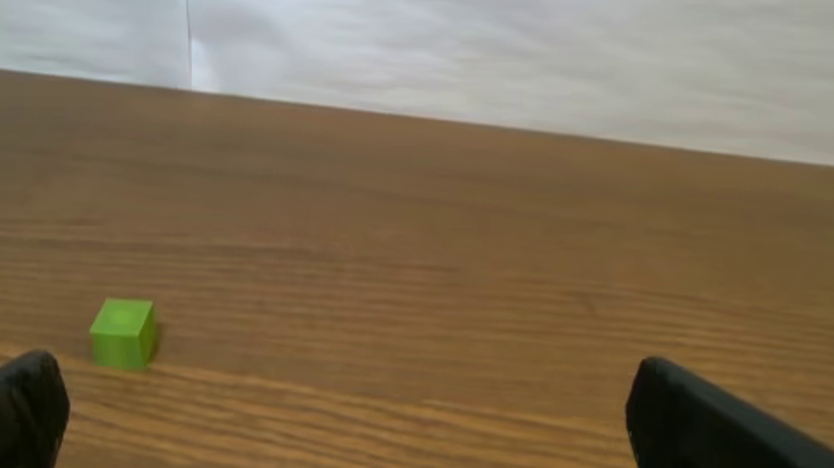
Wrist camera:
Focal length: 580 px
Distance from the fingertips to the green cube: 0.24 m.
